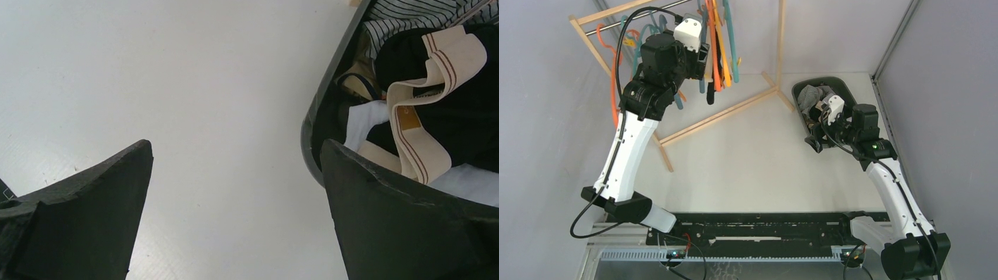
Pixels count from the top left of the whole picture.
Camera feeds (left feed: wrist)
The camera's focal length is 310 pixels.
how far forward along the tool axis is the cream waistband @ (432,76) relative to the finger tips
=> Close to 8.8 cm.
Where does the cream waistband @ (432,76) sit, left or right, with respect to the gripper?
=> Right!
